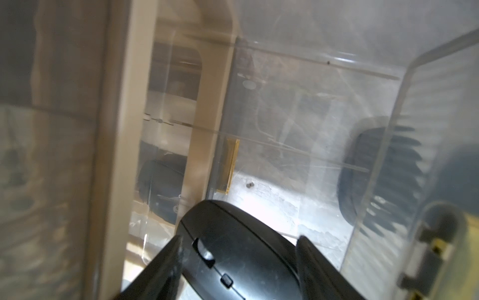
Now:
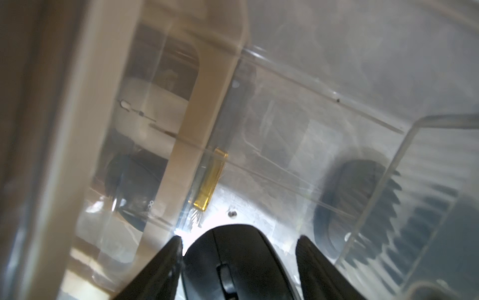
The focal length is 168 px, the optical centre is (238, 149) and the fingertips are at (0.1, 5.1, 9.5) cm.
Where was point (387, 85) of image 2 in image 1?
[386, 42]
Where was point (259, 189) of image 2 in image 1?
[280, 174]
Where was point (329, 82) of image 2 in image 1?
[326, 49]
